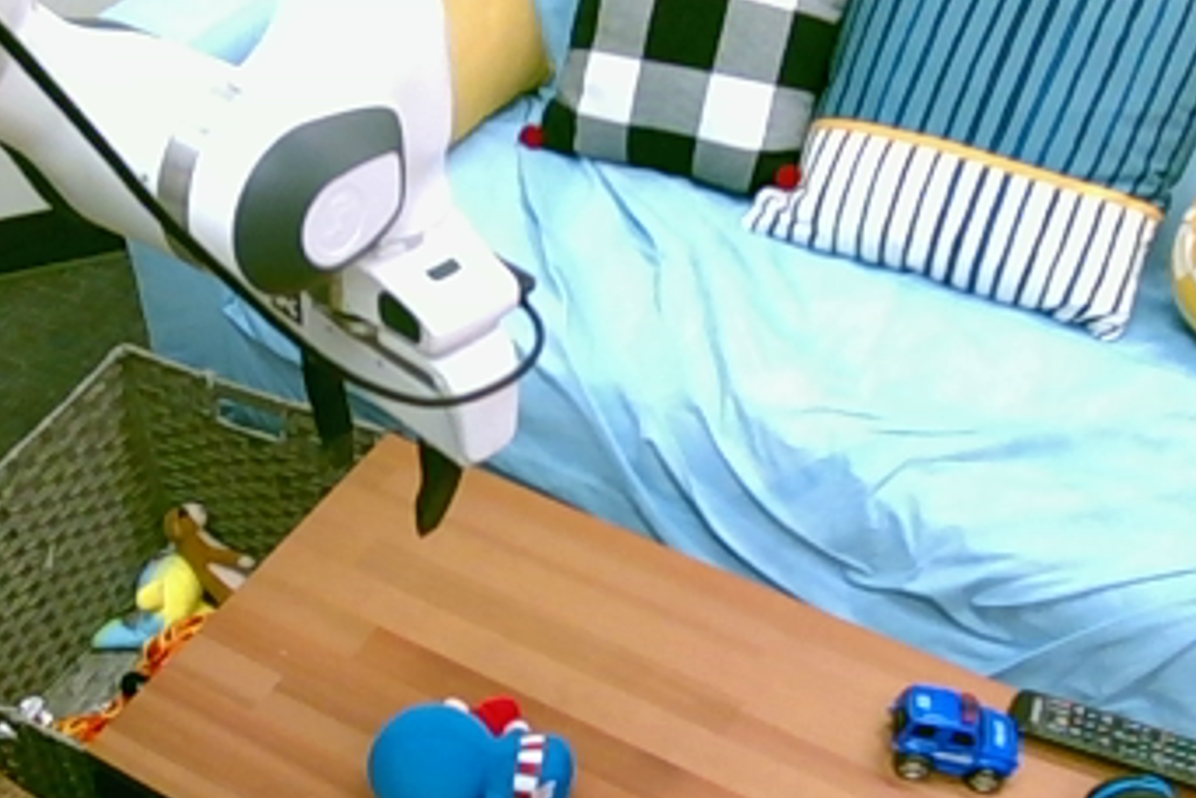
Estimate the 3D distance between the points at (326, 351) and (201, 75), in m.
0.22
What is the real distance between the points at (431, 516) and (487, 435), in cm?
11.7
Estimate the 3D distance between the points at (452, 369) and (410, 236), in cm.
7.2
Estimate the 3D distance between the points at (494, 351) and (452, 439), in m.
0.06
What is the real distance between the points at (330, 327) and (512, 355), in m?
0.12
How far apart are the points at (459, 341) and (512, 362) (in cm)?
4.4
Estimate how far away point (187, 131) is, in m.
0.62
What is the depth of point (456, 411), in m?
0.76
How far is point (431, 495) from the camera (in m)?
0.85
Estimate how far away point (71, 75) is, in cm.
63.1
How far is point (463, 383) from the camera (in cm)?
74.0
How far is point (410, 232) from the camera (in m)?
0.72
